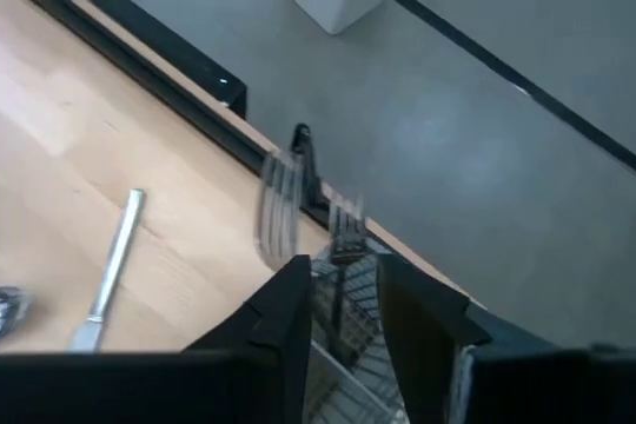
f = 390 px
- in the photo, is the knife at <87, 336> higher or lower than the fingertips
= lower
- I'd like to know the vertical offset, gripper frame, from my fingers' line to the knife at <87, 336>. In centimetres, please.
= 14.5 down
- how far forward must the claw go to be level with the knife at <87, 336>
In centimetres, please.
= 15.2
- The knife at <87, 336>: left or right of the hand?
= left
